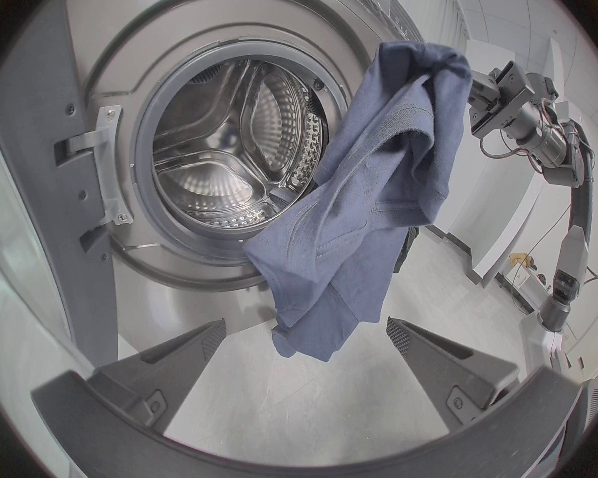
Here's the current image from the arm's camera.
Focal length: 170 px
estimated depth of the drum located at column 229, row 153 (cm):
42.7
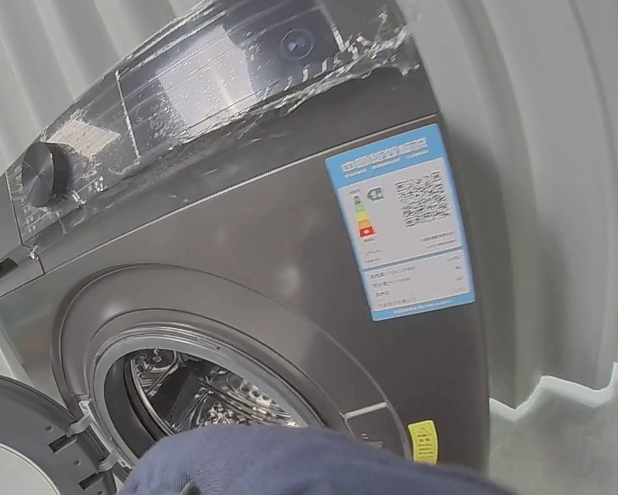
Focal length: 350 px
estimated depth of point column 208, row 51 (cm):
20.1
